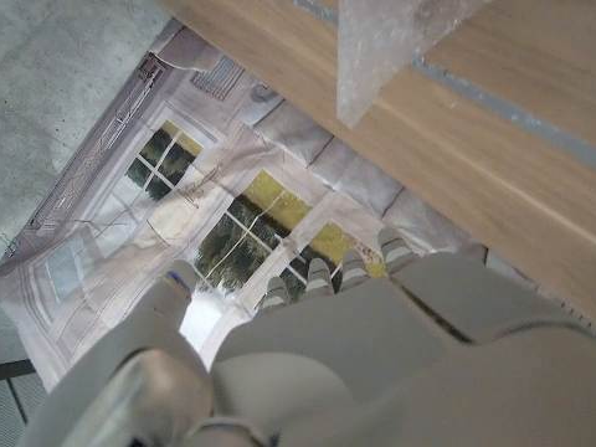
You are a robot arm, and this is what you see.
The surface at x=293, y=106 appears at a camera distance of 682 mm.
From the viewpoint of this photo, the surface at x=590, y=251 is 375 mm away.
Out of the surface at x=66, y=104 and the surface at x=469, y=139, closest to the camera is the surface at x=469, y=139.
